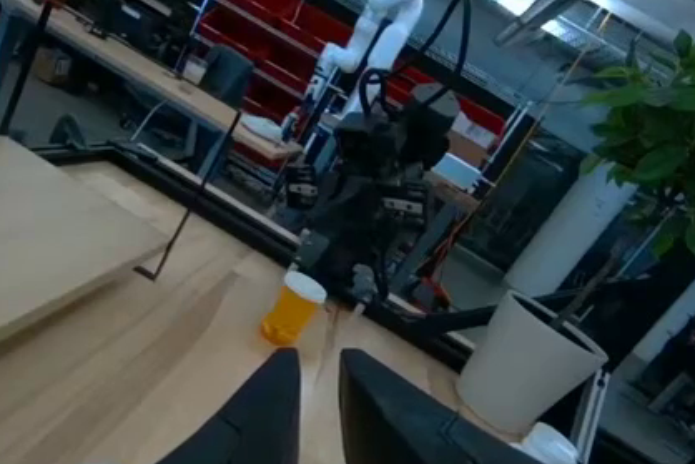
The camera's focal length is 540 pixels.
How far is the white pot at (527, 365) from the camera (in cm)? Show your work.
Actual span ≈ 10.8 cm
Opposite edges: (483, 343), (563, 396)
Apparent span = √((563 − 483)² + (396 − 343)²) = 96 px
Distance = focal length × actual span ÷ apparent span = 540 × 10.8 ÷ 96 = 60.8 cm
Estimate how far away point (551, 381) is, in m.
0.620
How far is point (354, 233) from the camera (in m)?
0.753
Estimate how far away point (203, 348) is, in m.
0.464
